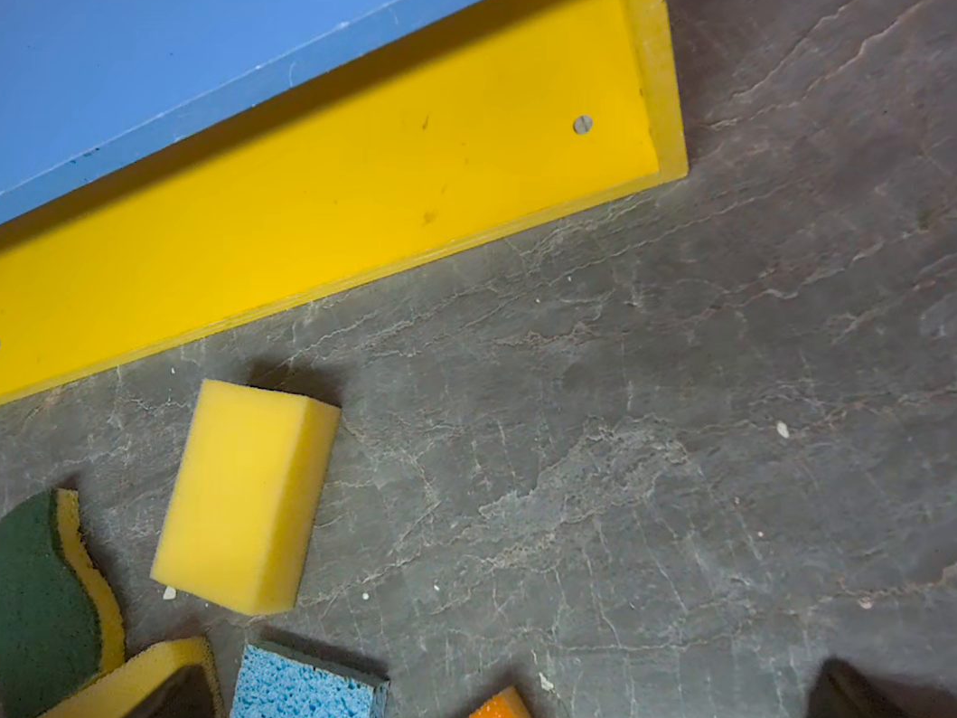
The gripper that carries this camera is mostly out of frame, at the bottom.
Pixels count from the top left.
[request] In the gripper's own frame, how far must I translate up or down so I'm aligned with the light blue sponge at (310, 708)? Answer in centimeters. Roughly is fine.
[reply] 17cm down
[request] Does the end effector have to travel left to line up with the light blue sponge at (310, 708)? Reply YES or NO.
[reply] YES
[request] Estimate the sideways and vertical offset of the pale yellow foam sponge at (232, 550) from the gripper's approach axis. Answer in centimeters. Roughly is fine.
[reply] 13cm left / 12cm down
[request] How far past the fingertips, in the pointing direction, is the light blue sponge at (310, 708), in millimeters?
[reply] 120mm
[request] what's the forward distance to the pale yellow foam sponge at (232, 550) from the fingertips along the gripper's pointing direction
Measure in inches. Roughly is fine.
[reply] 6in
